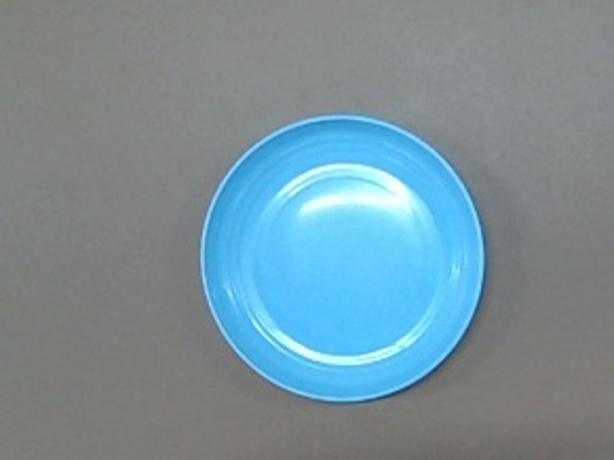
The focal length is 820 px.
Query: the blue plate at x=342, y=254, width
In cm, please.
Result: 19.8 cm
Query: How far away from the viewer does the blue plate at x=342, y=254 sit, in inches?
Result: 22.9 in
